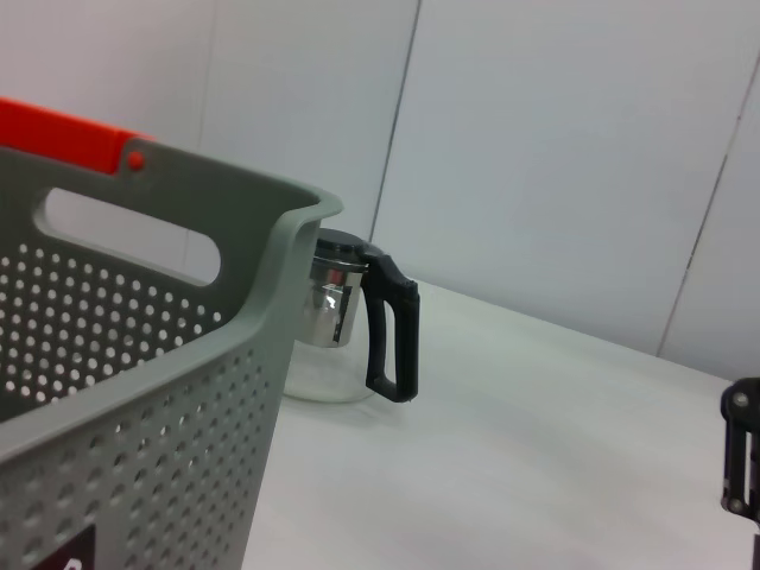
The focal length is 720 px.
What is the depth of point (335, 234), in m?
0.56
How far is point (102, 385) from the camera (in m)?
0.18
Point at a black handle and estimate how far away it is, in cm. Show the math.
Location: (384, 284)
Edge pixels: (388, 255), (395, 402)
Size in the image = √((395 - 388)² + (402 - 255)²) = 147 px
True size ≈ 11.1 cm
Distance from the camera = focal length · true size / size in the image = 720 · 11.1 / 147 = 54.4 cm
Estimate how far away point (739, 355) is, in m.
0.86
